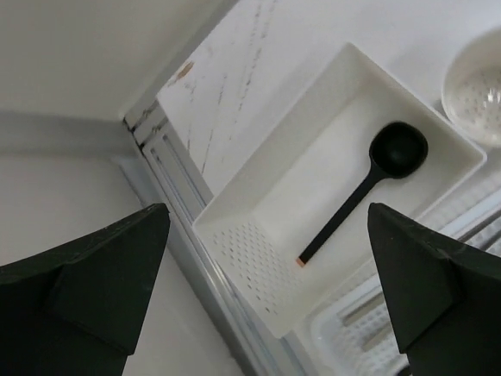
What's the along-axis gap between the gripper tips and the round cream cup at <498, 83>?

Approx. 14.8 cm.

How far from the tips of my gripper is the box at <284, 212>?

Approx. 21.4 cm.

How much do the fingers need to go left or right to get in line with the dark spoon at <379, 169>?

9.5 cm right.

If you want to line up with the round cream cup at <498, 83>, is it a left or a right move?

Right.

